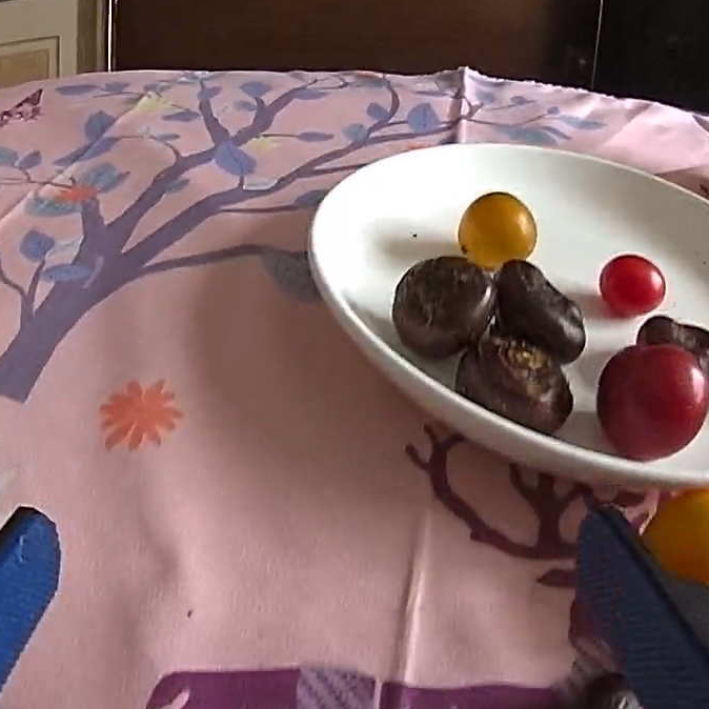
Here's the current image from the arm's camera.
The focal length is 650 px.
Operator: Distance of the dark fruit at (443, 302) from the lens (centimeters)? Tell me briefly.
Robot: The dark fruit at (443, 302) sits 23.3 centimeters from the camera.
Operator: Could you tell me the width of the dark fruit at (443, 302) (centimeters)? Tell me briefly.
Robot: Side to side, the width of the dark fruit at (443, 302) is about 3.7 centimeters.
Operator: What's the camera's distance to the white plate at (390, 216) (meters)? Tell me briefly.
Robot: The estimated depth of the white plate at (390, 216) from the camera is 0.321 meters.
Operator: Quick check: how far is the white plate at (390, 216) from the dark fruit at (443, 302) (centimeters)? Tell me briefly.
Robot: From the white plate at (390, 216) to the dark fruit at (443, 302) it is 10.1 centimeters.
